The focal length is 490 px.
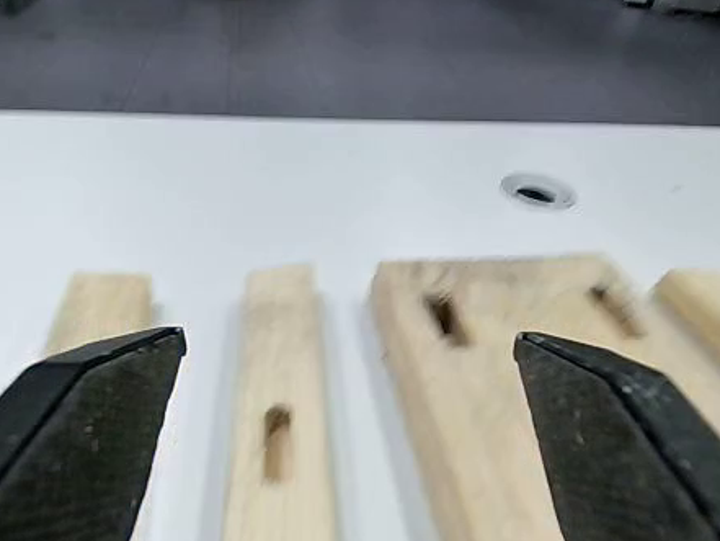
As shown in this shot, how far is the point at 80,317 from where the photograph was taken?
20.8 centimetres

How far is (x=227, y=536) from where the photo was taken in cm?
14.1

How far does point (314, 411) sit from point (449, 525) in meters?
0.062

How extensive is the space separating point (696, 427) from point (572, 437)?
18 mm

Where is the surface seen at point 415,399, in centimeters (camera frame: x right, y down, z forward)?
(2.2, 5.2, 19.4)

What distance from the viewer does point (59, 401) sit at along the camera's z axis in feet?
0.205

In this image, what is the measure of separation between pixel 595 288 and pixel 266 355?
173 millimetres

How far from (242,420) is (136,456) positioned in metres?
0.101

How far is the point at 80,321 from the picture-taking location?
0.206 meters

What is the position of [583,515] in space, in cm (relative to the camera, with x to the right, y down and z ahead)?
(3.3, 3.6, 6.9)

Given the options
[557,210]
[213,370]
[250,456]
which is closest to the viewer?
[250,456]

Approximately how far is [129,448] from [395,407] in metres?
0.151

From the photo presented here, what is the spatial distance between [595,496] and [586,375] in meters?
0.017

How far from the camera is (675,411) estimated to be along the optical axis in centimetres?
6.2

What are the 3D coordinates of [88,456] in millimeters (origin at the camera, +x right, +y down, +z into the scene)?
(-37, 25, 65)

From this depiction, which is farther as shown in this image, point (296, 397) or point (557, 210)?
point (557, 210)

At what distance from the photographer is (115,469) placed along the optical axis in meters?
0.070

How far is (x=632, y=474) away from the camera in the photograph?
2.34 inches

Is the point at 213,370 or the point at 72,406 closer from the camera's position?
the point at 72,406

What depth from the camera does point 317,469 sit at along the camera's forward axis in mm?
161

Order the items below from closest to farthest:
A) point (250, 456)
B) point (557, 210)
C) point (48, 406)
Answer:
point (48, 406)
point (250, 456)
point (557, 210)

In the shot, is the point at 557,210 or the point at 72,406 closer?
the point at 72,406

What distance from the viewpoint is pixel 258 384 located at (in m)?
0.189
